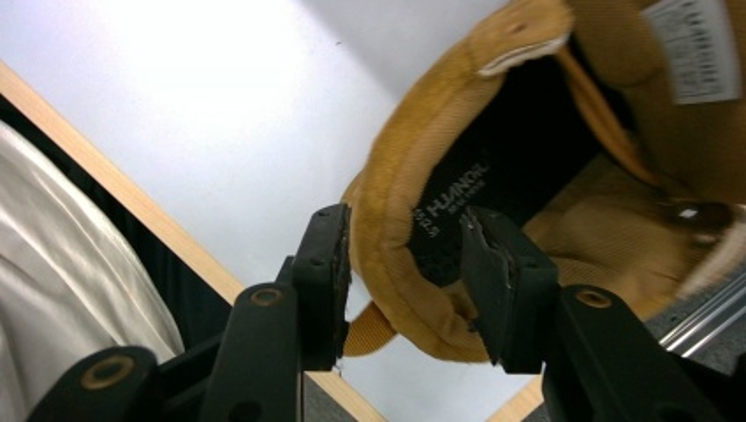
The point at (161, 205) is 0 mm above the table.
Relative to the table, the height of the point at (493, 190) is 44 mm.
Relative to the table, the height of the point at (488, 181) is 44 mm.
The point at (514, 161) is 43 mm above the table.
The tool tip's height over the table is 142 mm.
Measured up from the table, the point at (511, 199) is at 44 mm.
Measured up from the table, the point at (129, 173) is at 0 mm.
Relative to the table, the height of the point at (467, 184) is 45 mm.
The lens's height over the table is 252 mm.
